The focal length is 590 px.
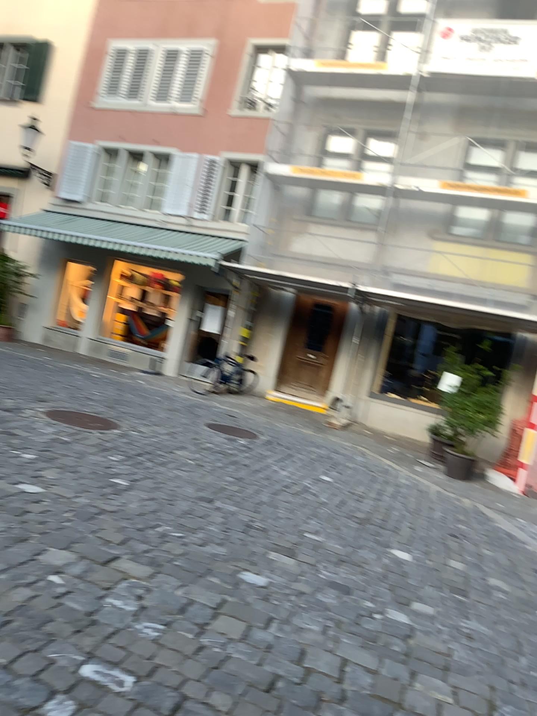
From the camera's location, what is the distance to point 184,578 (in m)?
2.96

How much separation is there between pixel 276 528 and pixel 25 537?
1.80 metres

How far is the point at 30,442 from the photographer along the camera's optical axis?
4781mm

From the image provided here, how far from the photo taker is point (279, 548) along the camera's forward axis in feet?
12.4

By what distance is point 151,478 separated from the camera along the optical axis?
4.64 metres

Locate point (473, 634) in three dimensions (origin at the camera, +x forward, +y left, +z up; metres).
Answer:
(3.18, -1.10, -1.53)

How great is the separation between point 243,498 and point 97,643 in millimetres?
2581

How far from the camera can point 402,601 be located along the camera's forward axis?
11.1 feet

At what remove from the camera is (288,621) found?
9.16 feet

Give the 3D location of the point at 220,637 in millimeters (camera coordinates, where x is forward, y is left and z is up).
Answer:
(2484, 195, -1204)

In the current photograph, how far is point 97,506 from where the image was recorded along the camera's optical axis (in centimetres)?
367

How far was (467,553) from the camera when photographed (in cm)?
476

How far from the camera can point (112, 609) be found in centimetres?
249

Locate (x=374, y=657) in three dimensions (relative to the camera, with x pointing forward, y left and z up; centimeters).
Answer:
(266, -48, -138)
